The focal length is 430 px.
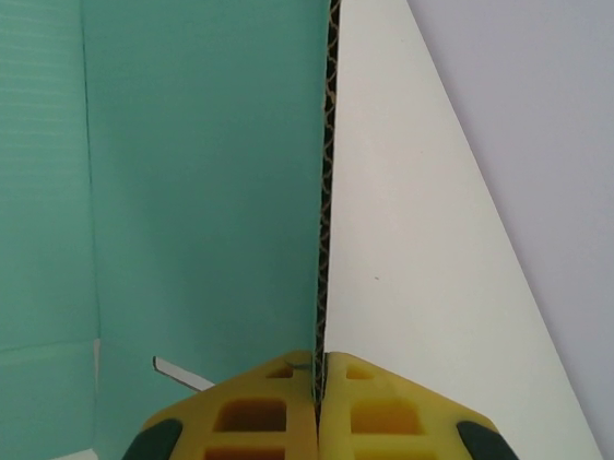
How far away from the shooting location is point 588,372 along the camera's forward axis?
52.4cm

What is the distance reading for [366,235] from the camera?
0.351 metres

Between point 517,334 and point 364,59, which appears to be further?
point 517,334

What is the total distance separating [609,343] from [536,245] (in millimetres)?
140

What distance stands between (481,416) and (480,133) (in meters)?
0.498

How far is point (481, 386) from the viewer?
0.407 metres

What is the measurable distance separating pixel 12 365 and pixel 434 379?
0.302 metres

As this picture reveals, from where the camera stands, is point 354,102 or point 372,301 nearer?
point 372,301

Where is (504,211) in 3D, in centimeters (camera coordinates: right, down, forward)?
(24.5, -2.3, 52.1)

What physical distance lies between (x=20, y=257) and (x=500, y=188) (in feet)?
1.609

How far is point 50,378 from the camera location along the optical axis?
195 millimetres

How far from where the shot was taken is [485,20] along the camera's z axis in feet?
1.485

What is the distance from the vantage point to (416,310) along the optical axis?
37.1 cm

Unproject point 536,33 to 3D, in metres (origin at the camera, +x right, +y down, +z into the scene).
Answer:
(0.238, -0.203, 0.424)

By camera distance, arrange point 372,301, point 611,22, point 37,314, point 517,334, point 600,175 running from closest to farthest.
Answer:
point 37,314 → point 372,301 → point 611,22 → point 600,175 → point 517,334

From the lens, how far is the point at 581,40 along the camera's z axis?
399 millimetres

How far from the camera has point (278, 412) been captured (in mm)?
73
